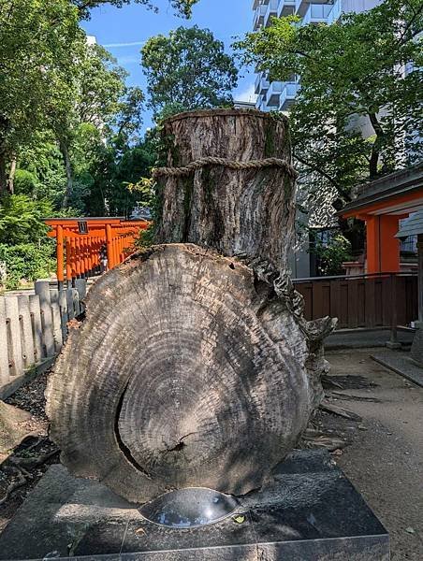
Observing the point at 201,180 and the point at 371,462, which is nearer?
the point at 201,180

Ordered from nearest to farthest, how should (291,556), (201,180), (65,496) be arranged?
(291,556) → (65,496) → (201,180)

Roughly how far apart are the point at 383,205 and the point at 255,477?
7.74 m

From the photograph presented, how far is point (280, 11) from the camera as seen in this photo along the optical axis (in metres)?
30.9

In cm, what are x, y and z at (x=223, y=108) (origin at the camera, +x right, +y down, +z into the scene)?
(5, -80, 218)

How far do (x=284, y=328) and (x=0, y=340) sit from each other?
349 centimetres

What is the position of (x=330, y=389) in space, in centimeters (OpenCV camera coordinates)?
(143, 131, 561)

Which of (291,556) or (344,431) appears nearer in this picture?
(291,556)

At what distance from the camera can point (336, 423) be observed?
13.8 feet

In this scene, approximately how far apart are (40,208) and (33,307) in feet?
45.7

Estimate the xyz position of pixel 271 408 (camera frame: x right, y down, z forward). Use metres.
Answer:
(0.22, 0.47, 1.71)

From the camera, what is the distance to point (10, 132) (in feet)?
47.7

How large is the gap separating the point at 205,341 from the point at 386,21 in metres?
11.6

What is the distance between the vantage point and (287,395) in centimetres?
171

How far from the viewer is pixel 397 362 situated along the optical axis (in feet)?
23.1

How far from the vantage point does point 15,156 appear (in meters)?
18.5

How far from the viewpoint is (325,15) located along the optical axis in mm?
26312

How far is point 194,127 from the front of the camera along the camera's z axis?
2.21 metres

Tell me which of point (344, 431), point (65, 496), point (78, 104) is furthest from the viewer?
point (78, 104)

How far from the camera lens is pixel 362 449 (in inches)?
145

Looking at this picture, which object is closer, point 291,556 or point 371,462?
point 291,556

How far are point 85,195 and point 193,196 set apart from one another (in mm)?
24201

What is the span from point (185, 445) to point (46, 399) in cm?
54
